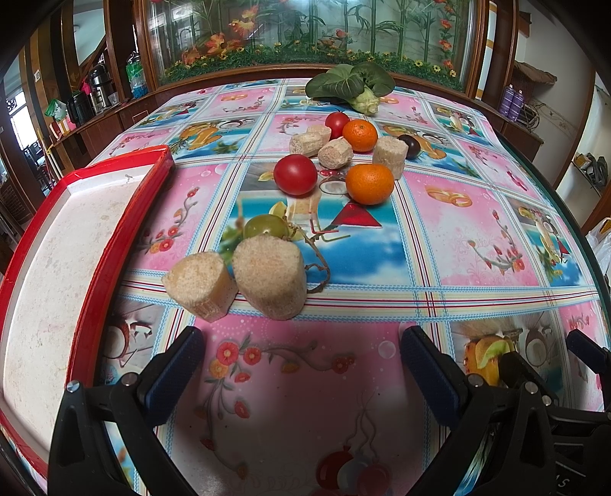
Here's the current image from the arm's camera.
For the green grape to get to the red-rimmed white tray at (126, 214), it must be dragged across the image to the left.
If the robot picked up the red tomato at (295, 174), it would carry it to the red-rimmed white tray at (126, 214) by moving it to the left in the frame.
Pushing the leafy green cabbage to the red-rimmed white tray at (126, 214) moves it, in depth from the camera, closer
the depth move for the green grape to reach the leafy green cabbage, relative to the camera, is farther
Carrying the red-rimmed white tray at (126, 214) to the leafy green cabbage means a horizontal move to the right in the frame.
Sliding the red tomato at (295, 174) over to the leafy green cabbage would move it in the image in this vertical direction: up.
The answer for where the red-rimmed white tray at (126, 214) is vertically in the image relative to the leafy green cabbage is down.
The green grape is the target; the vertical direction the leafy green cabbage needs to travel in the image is down.
